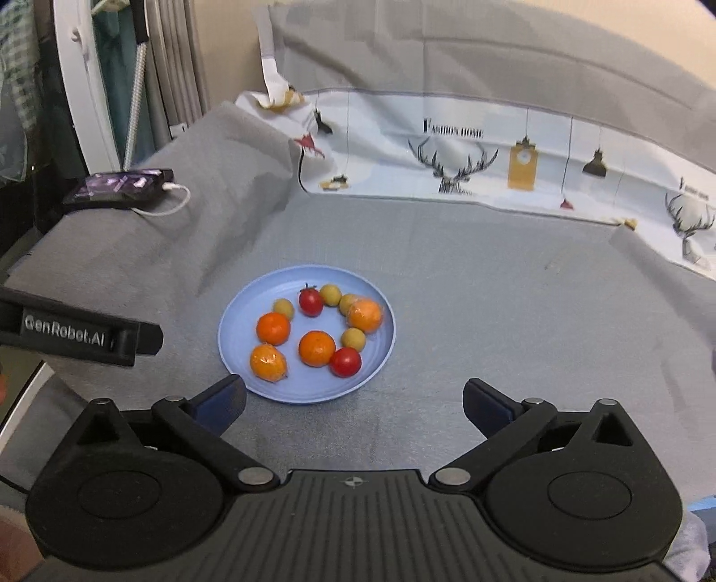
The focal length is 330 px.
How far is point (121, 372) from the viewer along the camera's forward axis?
260 millimetres

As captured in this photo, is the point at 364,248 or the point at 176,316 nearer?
the point at 176,316

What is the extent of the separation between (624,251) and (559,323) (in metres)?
0.273

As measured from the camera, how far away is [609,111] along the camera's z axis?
450 millimetres

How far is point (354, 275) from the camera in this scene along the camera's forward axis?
42.0 cm

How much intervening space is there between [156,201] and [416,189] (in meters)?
0.476

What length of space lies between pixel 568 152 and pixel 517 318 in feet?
1.393

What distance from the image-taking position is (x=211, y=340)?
0.361 meters

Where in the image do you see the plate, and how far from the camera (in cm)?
(237,327), 37.5 cm

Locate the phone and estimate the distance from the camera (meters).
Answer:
[119,188], 0.324 meters

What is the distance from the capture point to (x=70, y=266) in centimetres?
25.0

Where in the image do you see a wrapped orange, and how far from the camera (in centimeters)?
(366, 314), 36.3 centimeters

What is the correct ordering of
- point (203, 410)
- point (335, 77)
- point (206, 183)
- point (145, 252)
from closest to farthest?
point (203, 410), point (145, 252), point (206, 183), point (335, 77)

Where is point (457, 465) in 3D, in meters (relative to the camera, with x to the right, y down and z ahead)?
(0.021, 0.034, 0.061)

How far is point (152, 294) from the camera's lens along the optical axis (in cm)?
32.2

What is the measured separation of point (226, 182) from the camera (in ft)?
1.407

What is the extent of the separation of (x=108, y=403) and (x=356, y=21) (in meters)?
0.764

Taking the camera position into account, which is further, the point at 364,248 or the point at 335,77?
the point at 335,77

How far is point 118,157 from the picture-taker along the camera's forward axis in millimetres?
771

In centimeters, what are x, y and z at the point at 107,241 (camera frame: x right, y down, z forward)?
(-26.6, -6.4, 28.3)
